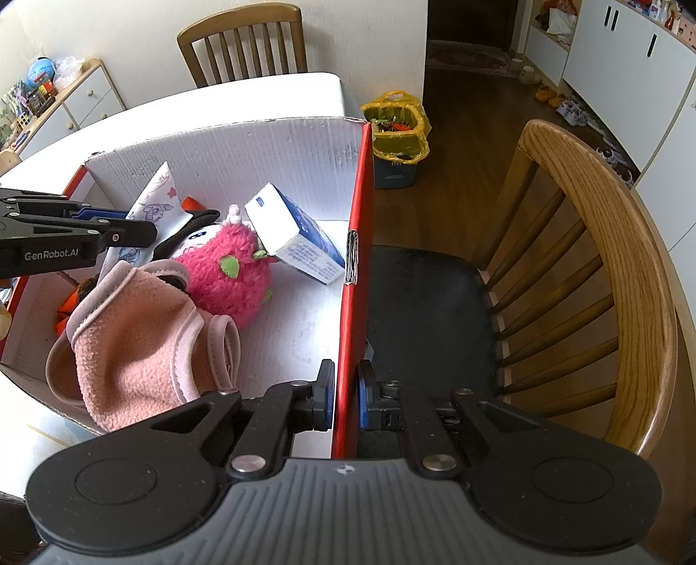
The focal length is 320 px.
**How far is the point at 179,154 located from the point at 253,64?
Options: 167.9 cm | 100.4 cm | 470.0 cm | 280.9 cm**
100.4 cm

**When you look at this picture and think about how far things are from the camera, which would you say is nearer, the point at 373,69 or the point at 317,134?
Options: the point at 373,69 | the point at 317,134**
the point at 317,134

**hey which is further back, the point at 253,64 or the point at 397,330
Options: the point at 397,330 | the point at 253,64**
the point at 253,64

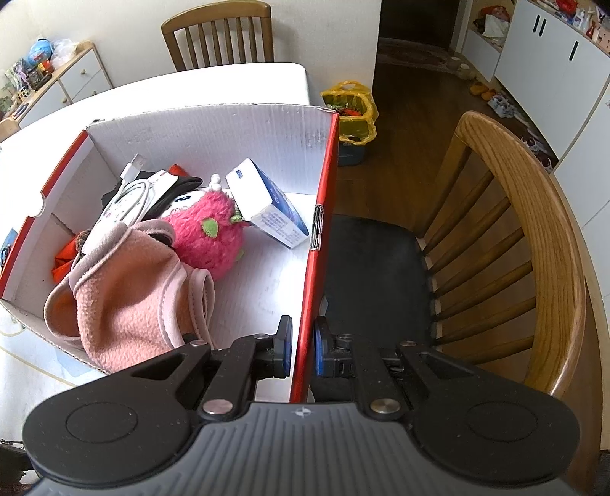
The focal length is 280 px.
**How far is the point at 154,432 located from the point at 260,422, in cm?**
2.2 cm

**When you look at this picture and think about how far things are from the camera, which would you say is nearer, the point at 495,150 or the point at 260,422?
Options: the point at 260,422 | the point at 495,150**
the point at 260,422

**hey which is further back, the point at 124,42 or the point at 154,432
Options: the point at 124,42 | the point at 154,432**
the point at 124,42

